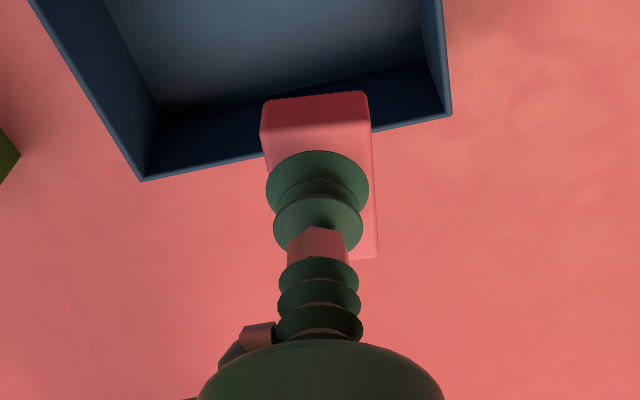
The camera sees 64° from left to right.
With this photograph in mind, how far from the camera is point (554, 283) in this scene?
0.355 meters

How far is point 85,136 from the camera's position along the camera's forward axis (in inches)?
10.69

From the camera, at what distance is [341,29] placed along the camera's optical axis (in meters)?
0.232

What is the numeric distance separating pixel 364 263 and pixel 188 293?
0.406 ft

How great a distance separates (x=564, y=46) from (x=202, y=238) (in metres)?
0.226

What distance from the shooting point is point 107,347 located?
399 millimetres

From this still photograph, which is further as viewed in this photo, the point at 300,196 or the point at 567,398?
the point at 567,398

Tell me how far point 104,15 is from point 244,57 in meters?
0.062

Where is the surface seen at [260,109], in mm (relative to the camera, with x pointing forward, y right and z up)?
(246, -28, 43)

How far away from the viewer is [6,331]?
384 millimetres

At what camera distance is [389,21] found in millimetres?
230

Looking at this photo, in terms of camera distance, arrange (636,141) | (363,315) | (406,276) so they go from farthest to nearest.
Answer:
(363,315), (406,276), (636,141)

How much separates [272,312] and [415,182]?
14.9 cm

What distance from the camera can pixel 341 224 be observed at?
11.1cm

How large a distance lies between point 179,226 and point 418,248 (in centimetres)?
15.0

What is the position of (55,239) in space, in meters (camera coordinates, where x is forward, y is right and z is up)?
(0.321, -0.164, -0.025)

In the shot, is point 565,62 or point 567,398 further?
point 567,398

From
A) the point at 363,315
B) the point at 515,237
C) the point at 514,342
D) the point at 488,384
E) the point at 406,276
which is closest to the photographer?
the point at 515,237

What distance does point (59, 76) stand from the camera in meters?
0.249

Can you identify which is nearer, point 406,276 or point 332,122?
point 332,122

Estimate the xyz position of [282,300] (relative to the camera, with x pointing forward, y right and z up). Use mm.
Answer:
(96, -7, -19)

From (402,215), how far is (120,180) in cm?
16.5

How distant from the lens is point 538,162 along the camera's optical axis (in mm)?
287
